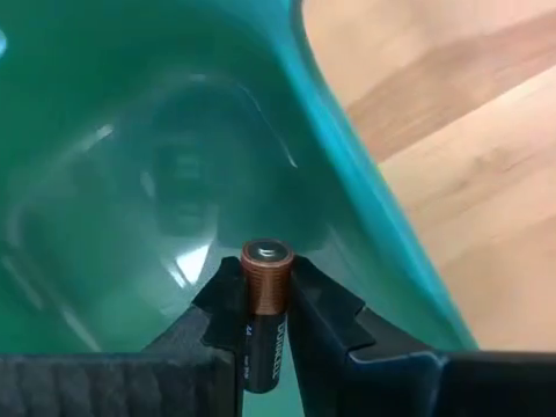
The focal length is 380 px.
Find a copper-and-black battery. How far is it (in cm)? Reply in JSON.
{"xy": [268, 256], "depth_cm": 9.6}
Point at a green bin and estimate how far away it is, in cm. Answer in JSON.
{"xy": [146, 144], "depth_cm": 13.5}
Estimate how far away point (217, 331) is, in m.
0.064
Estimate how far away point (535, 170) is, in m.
0.115
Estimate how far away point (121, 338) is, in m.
0.159
